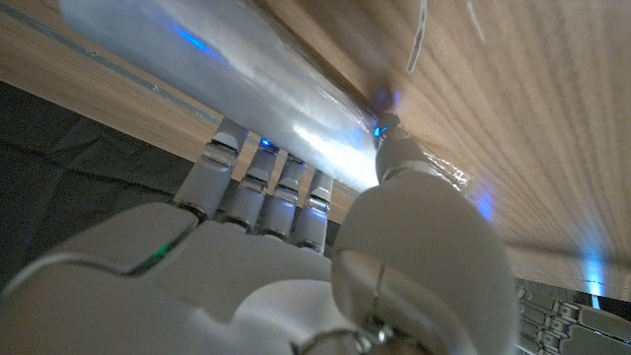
(1) What's the depth to the surface at x=568, y=148?
Solution: In this image, the depth of the surface at x=568, y=148 is roughly 12.7 cm.
(2) Let me know the depth of the surface at x=65, y=185.
Solution: Seen from the camera, the surface at x=65, y=185 lies at a depth of 41.4 cm.
(3) What's the depth to the surface at x=446, y=35?
Solution: The surface at x=446, y=35 appears at a camera distance of 9.0 cm.
(4) Report the depth value at the surface at x=170, y=106.
Solution: The distance between the lens and the surface at x=170, y=106 is 23.3 cm.
